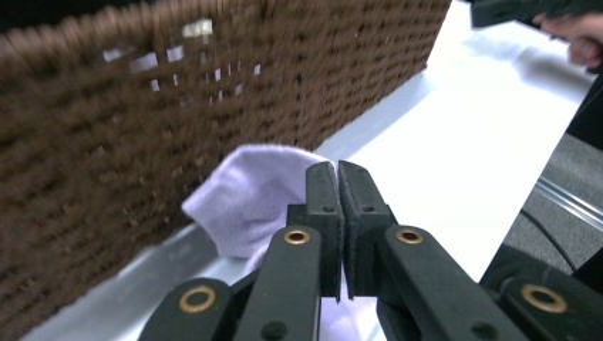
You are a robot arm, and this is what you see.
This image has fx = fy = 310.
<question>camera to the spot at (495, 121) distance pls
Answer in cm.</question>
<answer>Approximately 27.2 centimetres.</answer>
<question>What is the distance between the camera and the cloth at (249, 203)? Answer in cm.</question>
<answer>Approximately 14.5 centimetres.</answer>
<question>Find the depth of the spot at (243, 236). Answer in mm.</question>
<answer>Approximately 156 millimetres.</answer>
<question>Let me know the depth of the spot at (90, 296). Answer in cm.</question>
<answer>Approximately 14.9 centimetres.</answer>
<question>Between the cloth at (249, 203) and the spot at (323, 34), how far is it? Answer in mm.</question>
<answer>Approximately 95 millimetres.</answer>
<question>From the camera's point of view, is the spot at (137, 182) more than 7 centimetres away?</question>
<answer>Yep.</answer>
